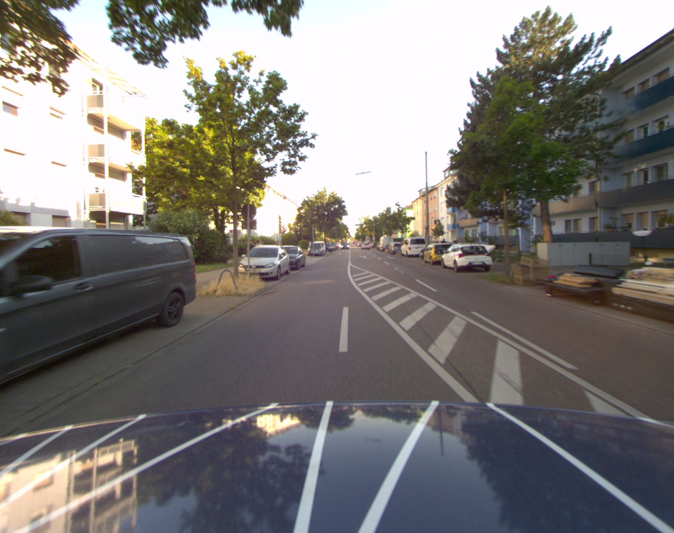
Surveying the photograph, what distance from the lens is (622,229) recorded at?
21.7 meters

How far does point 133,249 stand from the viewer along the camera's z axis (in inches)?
199

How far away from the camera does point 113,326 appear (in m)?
4.55

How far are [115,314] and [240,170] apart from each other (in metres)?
7.44

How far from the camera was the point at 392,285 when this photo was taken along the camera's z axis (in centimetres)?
1170

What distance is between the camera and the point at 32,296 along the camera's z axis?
3.23 m

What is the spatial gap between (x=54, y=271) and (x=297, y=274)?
12.8m

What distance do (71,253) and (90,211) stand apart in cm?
1691

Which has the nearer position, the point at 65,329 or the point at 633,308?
the point at 65,329

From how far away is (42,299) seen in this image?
3381 millimetres

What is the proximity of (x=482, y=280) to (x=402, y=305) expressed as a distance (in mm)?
7285

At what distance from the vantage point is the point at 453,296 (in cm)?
968

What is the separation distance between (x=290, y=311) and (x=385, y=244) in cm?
4601

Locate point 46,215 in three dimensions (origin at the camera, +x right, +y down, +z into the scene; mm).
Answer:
(-14307, -2535, 14874)

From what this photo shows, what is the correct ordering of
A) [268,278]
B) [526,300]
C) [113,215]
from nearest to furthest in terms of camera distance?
[526,300] < [268,278] < [113,215]

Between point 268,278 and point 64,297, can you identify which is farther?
point 268,278

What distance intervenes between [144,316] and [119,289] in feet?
2.54

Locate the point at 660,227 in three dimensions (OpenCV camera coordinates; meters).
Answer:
(19.42, -2.41, 19.07)

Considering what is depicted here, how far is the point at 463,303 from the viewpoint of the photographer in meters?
8.71

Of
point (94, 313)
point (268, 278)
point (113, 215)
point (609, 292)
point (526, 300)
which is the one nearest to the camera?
point (94, 313)

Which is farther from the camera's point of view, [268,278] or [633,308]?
[268,278]

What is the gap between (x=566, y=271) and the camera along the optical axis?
51.7 feet

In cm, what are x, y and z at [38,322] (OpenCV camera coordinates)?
(-335, 62, 347)
